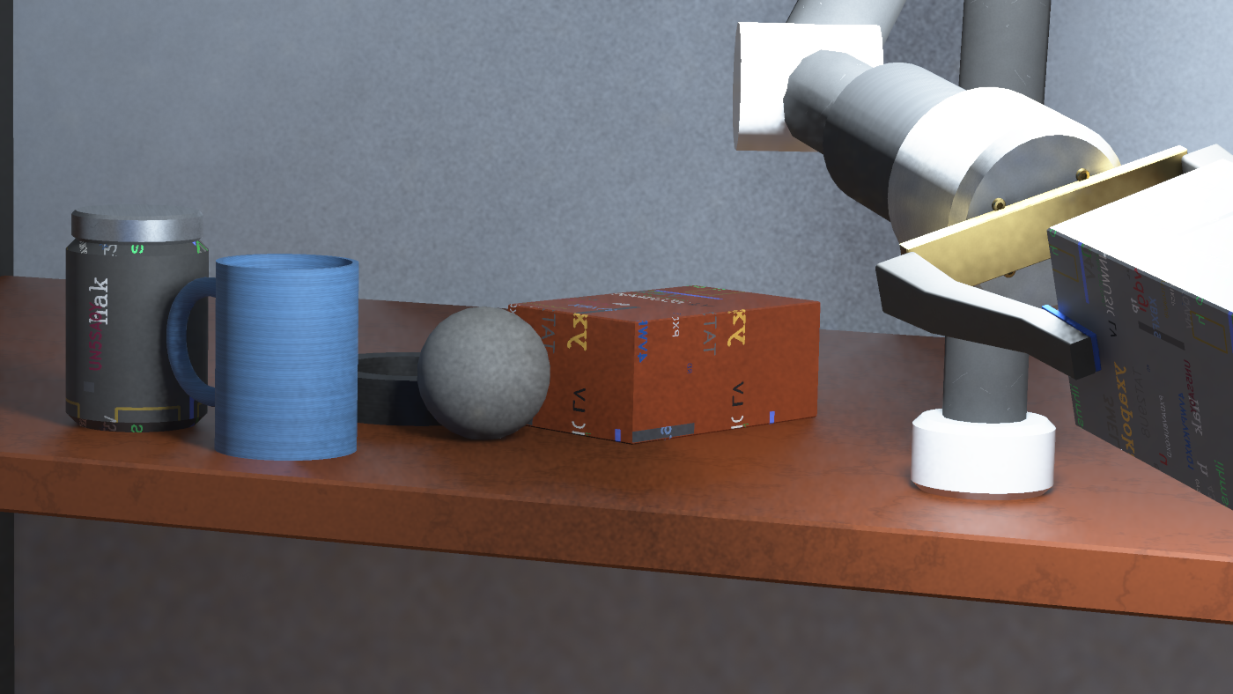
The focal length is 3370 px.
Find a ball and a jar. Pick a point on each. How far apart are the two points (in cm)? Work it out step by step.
Ball: at (483, 372), depth ≈ 169.1 cm
Jar: at (132, 315), depth ≈ 171.2 cm
Gap across the image ≈ 18.2 cm
Depth gap = 171.2 - 169.1 = 2.1 cm
Total distance = √(gap across the image² + depth gap²) = √(18.2² + 2.1²) = 18.3 cm
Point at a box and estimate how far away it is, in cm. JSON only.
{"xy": [675, 362], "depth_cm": 173.9}
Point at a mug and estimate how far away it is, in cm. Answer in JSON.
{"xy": [276, 355], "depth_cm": 164.5}
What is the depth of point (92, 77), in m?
2.379
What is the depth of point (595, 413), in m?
1.738
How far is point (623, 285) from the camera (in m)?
2.265
